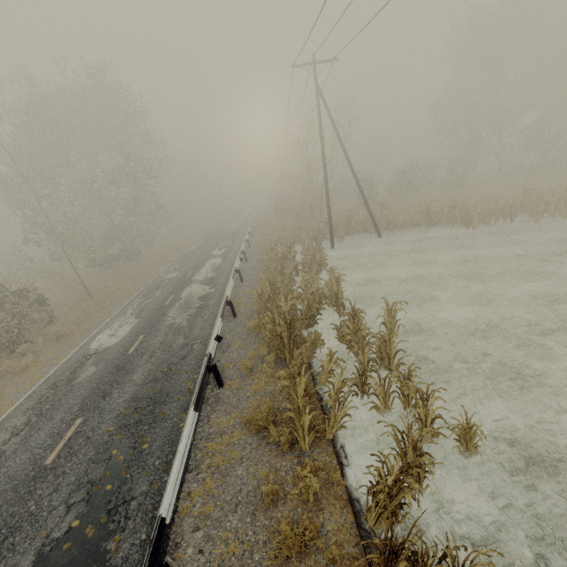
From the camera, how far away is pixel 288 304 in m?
11.1

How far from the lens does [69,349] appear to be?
1477cm

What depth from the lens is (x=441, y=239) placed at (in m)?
19.1

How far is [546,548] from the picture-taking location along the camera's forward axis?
4639 millimetres

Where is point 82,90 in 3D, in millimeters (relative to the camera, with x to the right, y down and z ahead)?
(-16984, -16286, 24181)

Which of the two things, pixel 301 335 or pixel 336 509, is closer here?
pixel 336 509

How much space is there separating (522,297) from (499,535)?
30.6 feet

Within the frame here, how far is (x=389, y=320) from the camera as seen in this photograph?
32.2 feet

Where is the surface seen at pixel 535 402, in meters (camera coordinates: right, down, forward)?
(6.22, 2.95, 7.06)

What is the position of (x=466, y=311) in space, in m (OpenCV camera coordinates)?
(7.19, 1.11, 11.24)

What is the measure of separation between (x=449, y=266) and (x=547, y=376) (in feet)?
27.5

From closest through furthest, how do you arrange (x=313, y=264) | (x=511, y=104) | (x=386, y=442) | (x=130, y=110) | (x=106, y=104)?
1. (x=386, y=442)
2. (x=313, y=264)
3. (x=106, y=104)
4. (x=130, y=110)
5. (x=511, y=104)

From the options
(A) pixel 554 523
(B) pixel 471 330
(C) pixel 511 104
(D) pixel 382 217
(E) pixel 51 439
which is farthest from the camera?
(C) pixel 511 104

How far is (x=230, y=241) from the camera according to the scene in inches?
1275

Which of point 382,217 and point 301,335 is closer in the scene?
point 301,335

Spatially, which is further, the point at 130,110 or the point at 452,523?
the point at 130,110

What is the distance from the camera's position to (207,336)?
40.5 feet

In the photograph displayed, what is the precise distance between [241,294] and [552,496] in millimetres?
13938

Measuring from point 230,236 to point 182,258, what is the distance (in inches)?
312

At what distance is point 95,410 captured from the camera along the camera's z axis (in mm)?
9152

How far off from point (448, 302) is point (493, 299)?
5.33 ft
